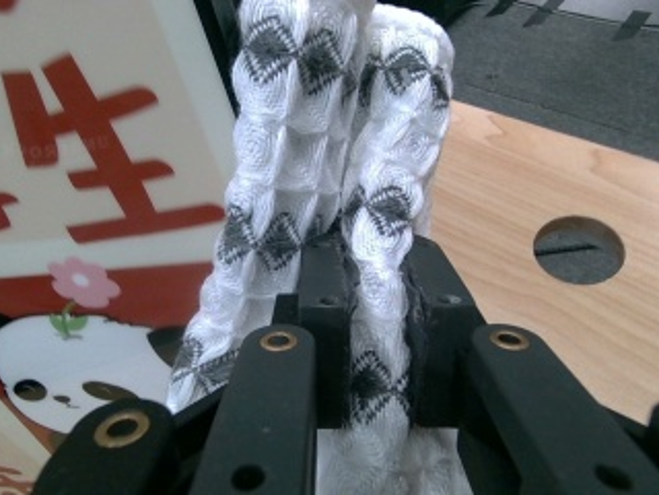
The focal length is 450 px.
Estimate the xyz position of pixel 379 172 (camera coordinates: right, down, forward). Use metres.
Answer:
(0.010, -0.015, 0.089)

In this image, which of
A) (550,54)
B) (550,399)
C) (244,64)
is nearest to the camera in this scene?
(550,399)

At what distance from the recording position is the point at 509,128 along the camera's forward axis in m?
0.339

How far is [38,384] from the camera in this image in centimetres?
16.8

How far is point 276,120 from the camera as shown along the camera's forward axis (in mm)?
81

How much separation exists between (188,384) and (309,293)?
3.5 cm

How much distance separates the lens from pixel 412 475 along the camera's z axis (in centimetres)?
8.4

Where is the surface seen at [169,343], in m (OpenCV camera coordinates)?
(-0.051, 0.031, 0.143)

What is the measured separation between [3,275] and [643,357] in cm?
28.1

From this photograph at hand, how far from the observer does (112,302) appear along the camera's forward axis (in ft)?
0.441

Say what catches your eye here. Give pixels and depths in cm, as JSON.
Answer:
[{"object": "cloth", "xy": [328, 124], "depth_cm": 8.6}]

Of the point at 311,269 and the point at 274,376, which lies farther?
the point at 311,269

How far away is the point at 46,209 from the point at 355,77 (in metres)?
0.086

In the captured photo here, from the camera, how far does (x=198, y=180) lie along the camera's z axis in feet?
0.288

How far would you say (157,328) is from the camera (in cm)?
14.0

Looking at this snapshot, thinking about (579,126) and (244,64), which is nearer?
(244,64)

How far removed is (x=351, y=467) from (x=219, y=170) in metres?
0.061

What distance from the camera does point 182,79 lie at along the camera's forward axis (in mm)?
92
